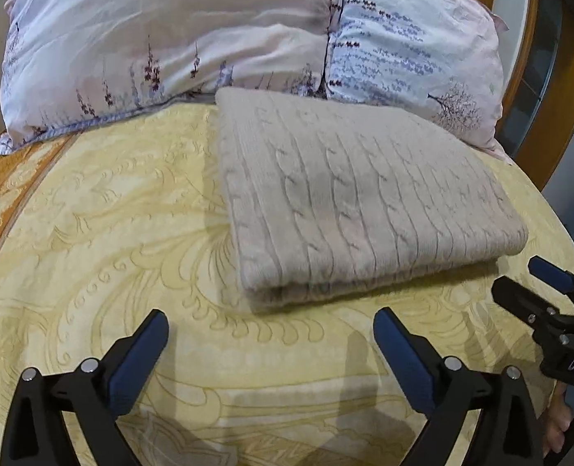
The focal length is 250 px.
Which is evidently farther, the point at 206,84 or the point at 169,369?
the point at 206,84

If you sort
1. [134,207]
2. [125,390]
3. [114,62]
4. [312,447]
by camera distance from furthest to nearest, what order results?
[114,62], [134,207], [312,447], [125,390]

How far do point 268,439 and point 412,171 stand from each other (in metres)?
0.169

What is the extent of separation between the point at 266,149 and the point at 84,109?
28.7 centimetres

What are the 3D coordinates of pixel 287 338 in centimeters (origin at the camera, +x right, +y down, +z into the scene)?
(0.0, 5.1, 11.5)

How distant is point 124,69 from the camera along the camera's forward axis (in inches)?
8.00

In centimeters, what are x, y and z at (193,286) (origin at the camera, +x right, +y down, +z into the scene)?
(-4.9, 2.8, 12.5)

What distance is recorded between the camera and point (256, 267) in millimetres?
98

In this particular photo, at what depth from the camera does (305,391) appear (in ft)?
0.318

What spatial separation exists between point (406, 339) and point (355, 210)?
71 mm

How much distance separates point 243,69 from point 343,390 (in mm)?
323

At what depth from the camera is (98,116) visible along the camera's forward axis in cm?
24.0

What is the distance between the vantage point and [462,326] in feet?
0.424

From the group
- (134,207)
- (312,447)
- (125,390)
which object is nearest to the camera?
(125,390)

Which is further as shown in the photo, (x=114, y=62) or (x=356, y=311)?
(x=114, y=62)

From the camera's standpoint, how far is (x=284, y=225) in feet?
0.364

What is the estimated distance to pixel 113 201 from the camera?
6.21 inches

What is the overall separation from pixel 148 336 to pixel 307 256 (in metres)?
0.074

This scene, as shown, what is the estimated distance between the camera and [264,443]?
0.079 m

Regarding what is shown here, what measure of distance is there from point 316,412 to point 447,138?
0.270 meters

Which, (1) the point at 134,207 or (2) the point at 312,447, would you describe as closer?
(2) the point at 312,447

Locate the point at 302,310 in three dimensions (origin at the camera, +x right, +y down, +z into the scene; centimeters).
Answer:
(0.8, 4.0, 12.6)

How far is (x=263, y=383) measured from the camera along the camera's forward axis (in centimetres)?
9.7
